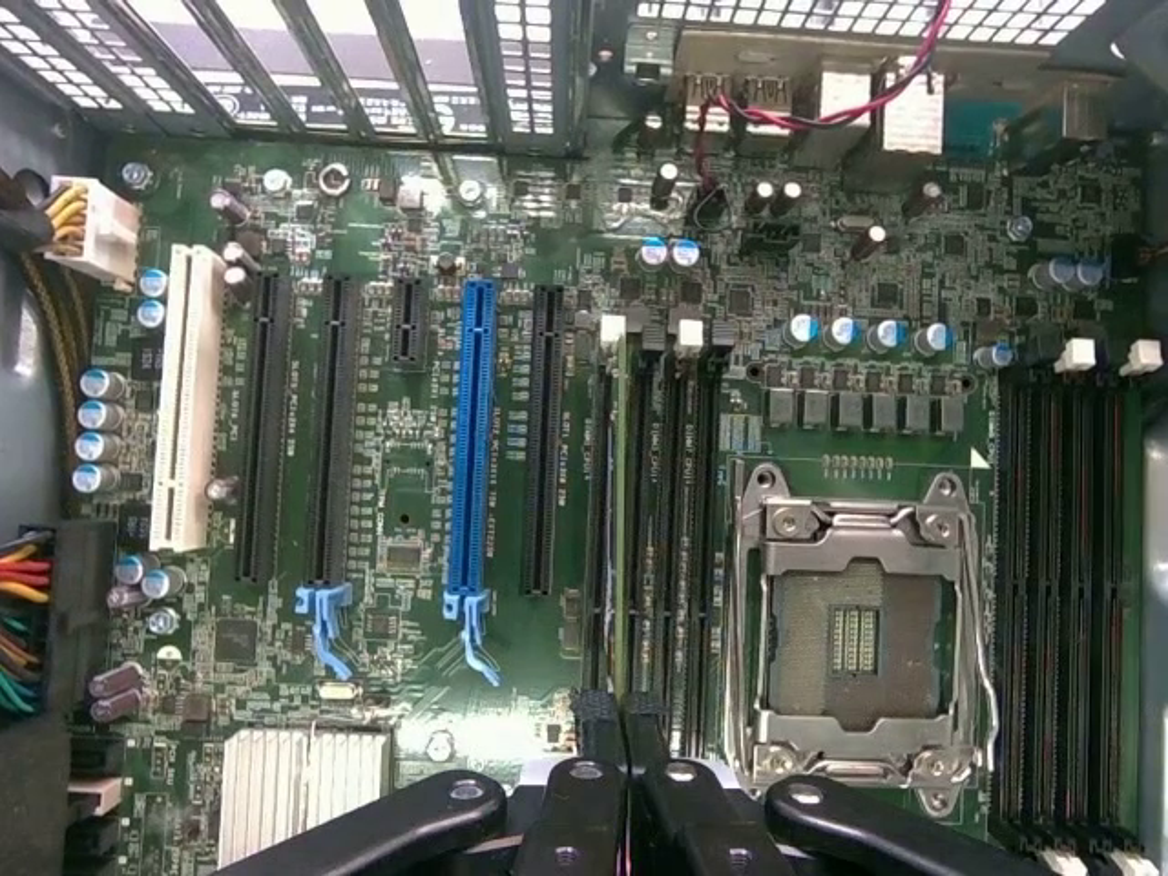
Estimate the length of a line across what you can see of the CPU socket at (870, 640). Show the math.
True size ≈ 7.8 cm
Edge pixels: (726, 632), (987, 647)
Size in the image = sqrt((987 - 726)^2 + (647 - 632)^2) = 261 px
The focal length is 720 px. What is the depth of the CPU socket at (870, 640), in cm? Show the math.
Distance = focal length * true size / size in the image = 720 * 7.8 / 261 = 21.5 cm
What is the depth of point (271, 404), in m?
0.21
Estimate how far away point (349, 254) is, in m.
0.22
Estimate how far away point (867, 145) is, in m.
0.20
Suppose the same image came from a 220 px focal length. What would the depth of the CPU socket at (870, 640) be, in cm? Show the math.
Distance = focal length * true size / size in the image = 220 * 7.8 / 261 = 6.6 cm
